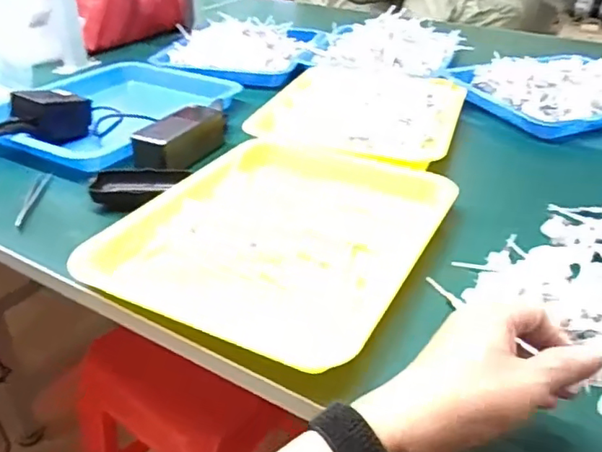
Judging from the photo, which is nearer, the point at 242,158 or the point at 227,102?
the point at 242,158

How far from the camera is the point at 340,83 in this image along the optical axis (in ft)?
2.832

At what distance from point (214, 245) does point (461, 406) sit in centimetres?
31.2

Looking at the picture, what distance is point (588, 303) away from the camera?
0.449 m

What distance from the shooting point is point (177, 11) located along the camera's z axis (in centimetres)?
120.7

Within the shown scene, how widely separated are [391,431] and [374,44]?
34.40 inches

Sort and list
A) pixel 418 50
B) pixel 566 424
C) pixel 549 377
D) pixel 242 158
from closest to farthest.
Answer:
pixel 549 377 → pixel 566 424 → pixel 242 158 → pixel 418 50

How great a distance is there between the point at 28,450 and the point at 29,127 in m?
0.815

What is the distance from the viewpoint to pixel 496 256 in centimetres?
52.8

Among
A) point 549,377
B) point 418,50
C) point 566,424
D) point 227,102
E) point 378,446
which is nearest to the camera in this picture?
point 378,446

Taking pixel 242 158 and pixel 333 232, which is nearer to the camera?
pixel 333 232

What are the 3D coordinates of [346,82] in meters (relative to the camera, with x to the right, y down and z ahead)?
(0.069, -0.219, 0.865)

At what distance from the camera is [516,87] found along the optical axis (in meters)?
0.863

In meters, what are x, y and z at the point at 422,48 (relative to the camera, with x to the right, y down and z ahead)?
(0.220, -0.321, 1.023)

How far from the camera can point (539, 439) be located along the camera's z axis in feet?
1.281

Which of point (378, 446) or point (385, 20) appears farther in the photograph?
point (385, 20)

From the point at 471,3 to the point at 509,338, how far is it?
1996 millimetres

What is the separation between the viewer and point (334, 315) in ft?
1.451

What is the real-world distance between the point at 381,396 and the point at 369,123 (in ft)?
1.725

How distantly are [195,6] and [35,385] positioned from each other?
91.5 cm

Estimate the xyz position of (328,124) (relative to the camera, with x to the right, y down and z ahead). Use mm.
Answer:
(36, -135, 755)

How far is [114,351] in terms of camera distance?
0.768 metres

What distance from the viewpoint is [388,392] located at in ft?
0.955
